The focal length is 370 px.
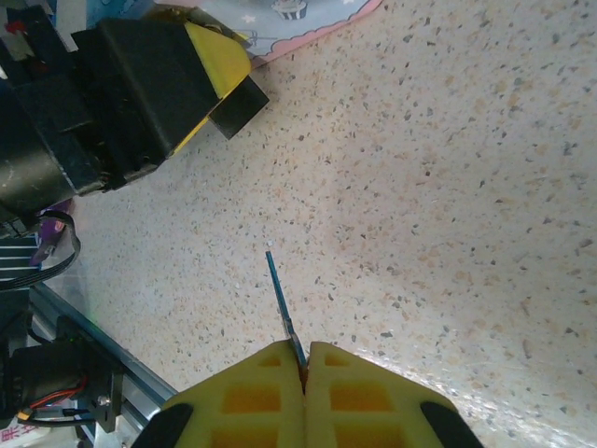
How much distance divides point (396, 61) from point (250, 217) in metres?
0.120

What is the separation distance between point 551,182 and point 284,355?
0.345ft

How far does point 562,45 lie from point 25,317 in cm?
80.3

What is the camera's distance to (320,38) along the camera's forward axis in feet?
0.632

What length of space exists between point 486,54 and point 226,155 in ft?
0.541

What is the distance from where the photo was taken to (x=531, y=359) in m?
0.123

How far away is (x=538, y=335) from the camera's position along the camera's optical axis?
122 millimetres

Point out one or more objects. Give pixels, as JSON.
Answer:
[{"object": "key", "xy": [282, 309]}]

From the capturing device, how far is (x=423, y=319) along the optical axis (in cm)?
15.0

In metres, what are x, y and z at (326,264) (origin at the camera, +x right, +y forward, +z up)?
(0.013, 0.186, -0.019)

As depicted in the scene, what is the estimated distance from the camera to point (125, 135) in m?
0.158

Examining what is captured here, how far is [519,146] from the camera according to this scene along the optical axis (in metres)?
0.128

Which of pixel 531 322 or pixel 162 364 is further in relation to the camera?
pixel 162 364

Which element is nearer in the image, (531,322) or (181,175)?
(531,322)

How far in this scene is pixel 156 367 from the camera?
30.7 cm

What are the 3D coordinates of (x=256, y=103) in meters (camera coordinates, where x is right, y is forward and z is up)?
(-0.024, 0.200, 0.068)

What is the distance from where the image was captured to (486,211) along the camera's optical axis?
0.442 ft

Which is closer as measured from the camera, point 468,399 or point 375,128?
point 468,399
